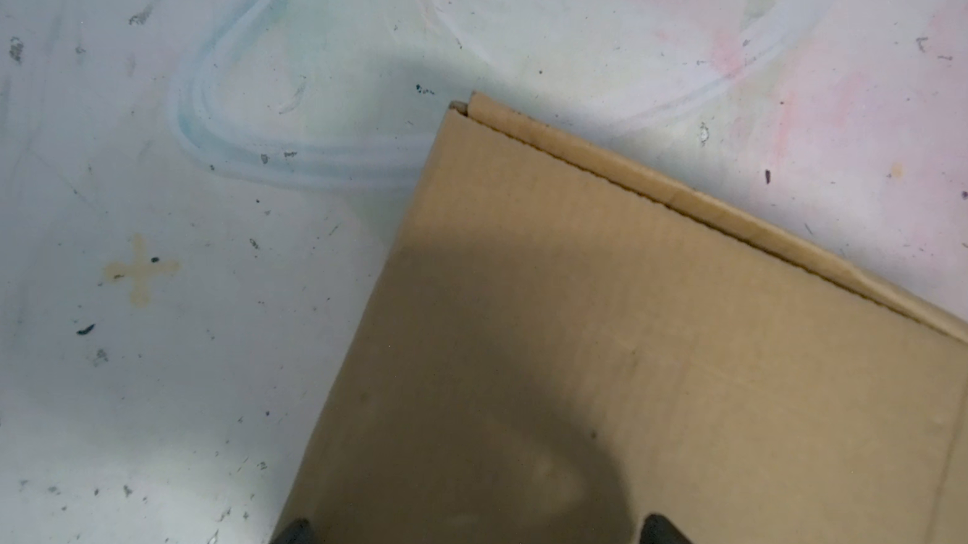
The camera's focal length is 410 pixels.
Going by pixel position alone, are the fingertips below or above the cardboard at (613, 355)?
Below
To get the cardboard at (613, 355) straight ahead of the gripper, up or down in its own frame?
up
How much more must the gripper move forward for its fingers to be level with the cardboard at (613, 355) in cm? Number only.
2.5
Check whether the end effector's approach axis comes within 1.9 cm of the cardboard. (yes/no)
No
